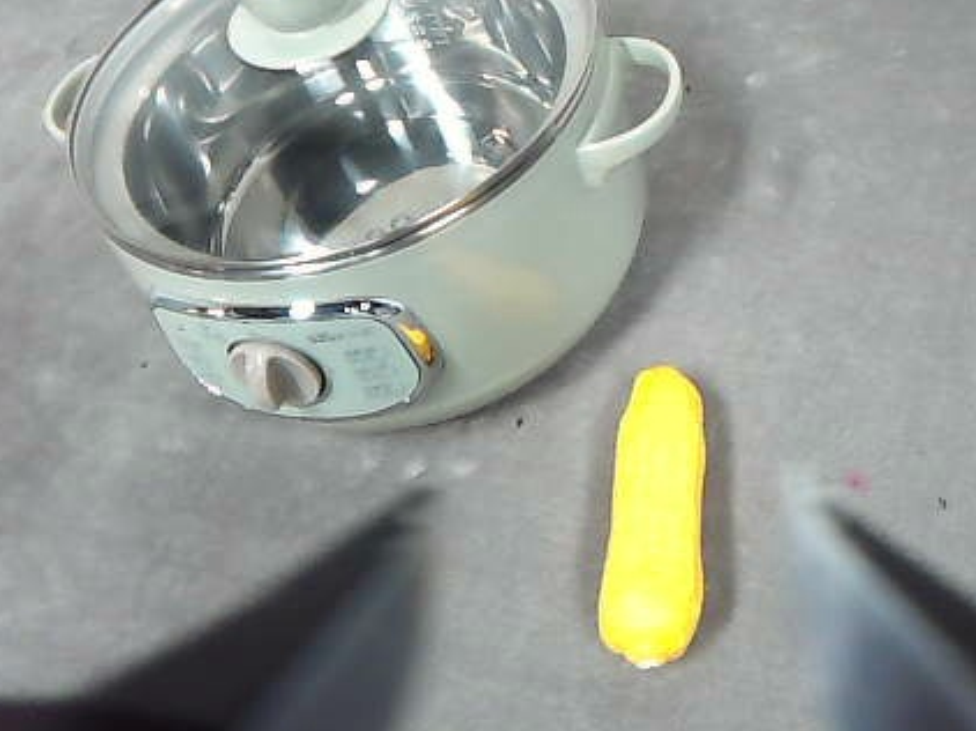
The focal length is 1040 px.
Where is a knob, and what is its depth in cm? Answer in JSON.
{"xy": [281, 375], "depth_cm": 42.0}
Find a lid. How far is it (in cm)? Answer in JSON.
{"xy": [220, 139], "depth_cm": 53.3}
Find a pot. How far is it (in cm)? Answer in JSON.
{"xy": [359, 151], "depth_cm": 57.3}
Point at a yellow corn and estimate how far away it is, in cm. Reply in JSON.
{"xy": [651, 595], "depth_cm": 39.4}
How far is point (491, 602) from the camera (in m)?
0.44
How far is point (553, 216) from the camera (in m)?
0.43
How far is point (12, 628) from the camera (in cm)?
47.2
